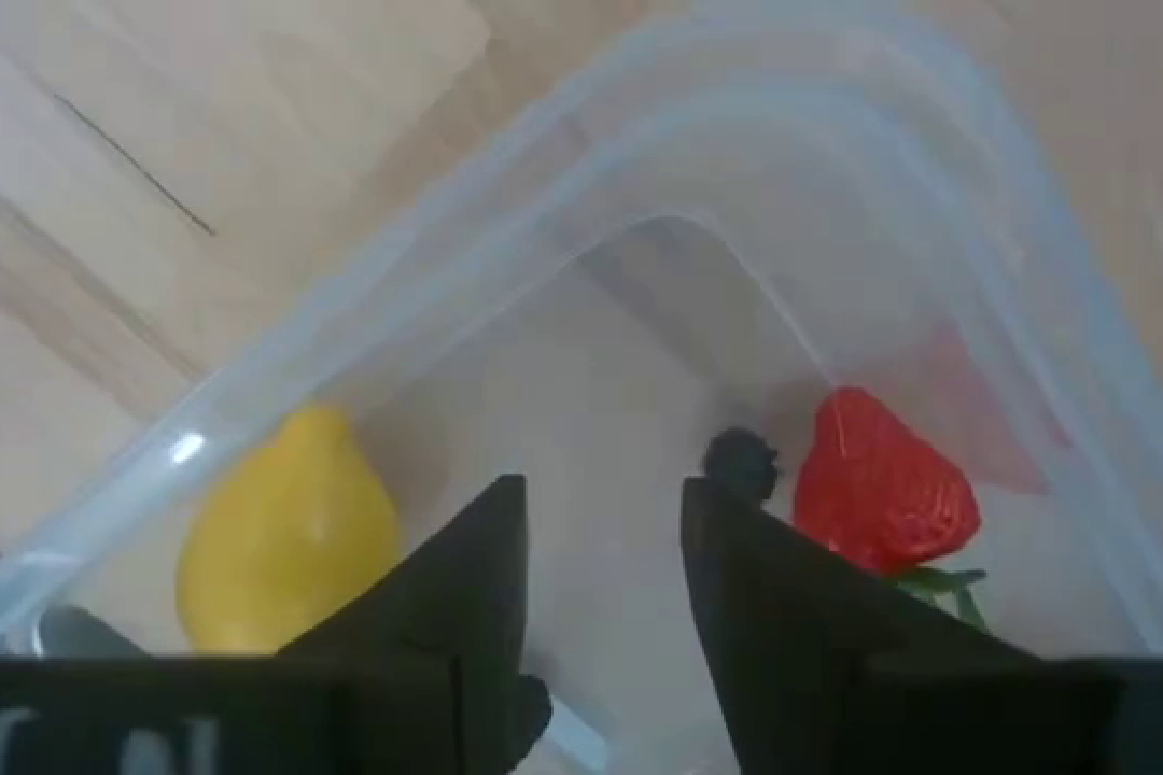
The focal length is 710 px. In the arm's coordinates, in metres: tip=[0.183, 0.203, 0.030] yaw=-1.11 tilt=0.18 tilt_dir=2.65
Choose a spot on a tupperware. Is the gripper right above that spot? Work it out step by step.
Tupperware: pixel (877, 149)
Where the gripper would land: (635, 391)
Gap right in the image ≈ 0.039 m
Gap up in the image ≈ 0.048 m
Image right, in the arm's axes = (cos(yaw), sin(yaw)) = (cos(-1.11), sin(-1.11)) = (0.445, -0.896)
Image up, in the arm's axes = (-sin(yaw), cos(yaw)) = (0.896, 0.445)
Move = gap right × image right + gap up × image up = 0.039 × (0.445, -0.896) + 0.048 × (0.896, 0.445) = (0.060, -0.014) m
Goal = tip + move = (0.183, 0.203) + (0.060, -0.014) = (0.243, 0.189) m
Length of the move = √(0.060² + (-0.014)²) = 0.062 m
Lined up (within 0.02 m)? 0.062 ≥ 0.02, so no
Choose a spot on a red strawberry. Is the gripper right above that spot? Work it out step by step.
Red strawberry: pixel (881, 478)
Where the gripper would land: (635, 391)
Gap right in the image ≈ 0.044 m
Gap up in the image ≈ -0.004 m
Image right, in the arm's axes = (cos(yaw), sin(yaw)) = (cos(-1.11), sin(-1.11)) = (0.445, -0.896)
Image up, in the arm's axes = (-sin(yaw), cos(yaw)) = (0.896, 0.445)
Move = gap right × image right + gap up × image up = 0.044 × (0.445, -0.896) + (-0.004) × (0.896, 0.445) = (0.016, -0.041) m
Goal = tip + move = (0.183, 0.203) + (0.016, -0.041) = (0.199, 0.162) m
Length of the move = √(0.016² + (-0.041)²) = 0.044 m
Lined up (within 0.02 m)? 0.044 ≥ 0.02, so no
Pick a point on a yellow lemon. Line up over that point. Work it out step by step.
Yellow lemon: pixel (285, 554)
Where the gripper would land: (635, 391)
Gap right in the image ≈ -0.062 m
Gap up in the image ≈ -0.022 m
Image right, in the arm's axes = (cos(yaw), sin(yaw)) = (cos(-1.11), sin(-1.11)) = (0.445, -0.896)
Image up, in the arm's axes = (-sin(yaw), cos(yaw)) = (0.896, 0.445)
Move = gap right × image right + gap up × image up = -0.062 × (0.445, -0.896) + (-0.022) × (0.896, 0.445) = (-0.047, 0.046) m
Goal = tip + move = (0.183, 0.203) + (-0.047, 0.046) = (0.136, 0.249) m
Length of the move = √((-0.047)² + 0.046²) = 0.066 m
Lined up before the move (within 0.02 m)? 0.066 ≥ 0.02, so no
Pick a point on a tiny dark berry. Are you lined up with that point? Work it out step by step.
Tiny dark berry: pixel (739, 457)
Where the gripper would land: (635, 391)
Gap right in the image ≈ 0.022 m
Gap up in the image ≈ -0.014 m
Image right, in the arm's axes = (cos(yaw), sin(yaw)) = (cos(-1.11), sin(-1.11)) = (0.445, -0.896)
Image up, in the arm's axes = (-sin(yaw), cos(yaw)) = (0.896, 0.445)
Move = gap right × image right + gap up × image up = 0.022 × (0.445, -0.896) + (-0.014) × (0.896, 0.445) = (-0.003, -0.026) m
Goal = tip + move = (0.183, 0.203) + (-0.003, -0.026) = (0.180, 0.177) m
Length of the move = √((-0.003)² + (-0.026)²) = 0.026 m
Lined up (within 0.02 m)? 0.026 ≥ 0.02, so no
